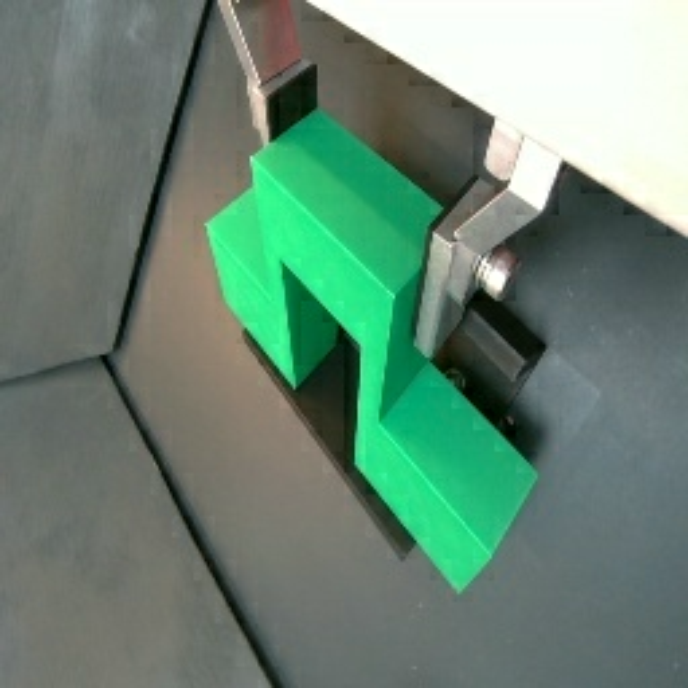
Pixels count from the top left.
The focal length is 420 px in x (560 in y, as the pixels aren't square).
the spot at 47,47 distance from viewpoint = 28 cm.
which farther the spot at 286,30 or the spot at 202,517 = The spot at 202,517.
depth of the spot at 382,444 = 16 cm.
